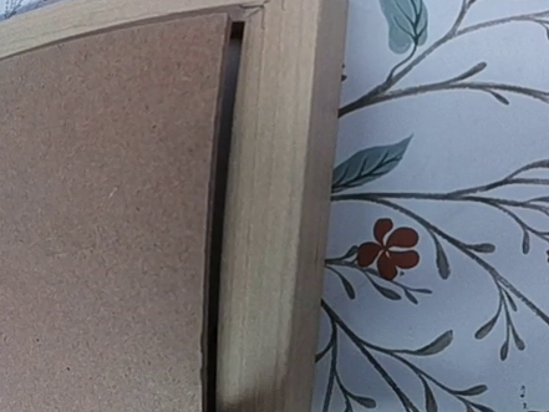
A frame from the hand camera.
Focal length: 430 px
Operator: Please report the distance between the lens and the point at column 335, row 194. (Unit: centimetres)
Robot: 11.1 cm, roughly.
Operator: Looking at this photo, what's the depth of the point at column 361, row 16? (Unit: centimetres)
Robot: The camera is 10.8 cm from the point at column 361, row 16.
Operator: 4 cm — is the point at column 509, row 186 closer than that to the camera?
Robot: no
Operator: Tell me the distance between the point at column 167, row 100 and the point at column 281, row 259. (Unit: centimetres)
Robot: roughly 4.8 cm
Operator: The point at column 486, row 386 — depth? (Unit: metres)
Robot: About 0.095 m.
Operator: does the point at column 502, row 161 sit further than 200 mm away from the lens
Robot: no
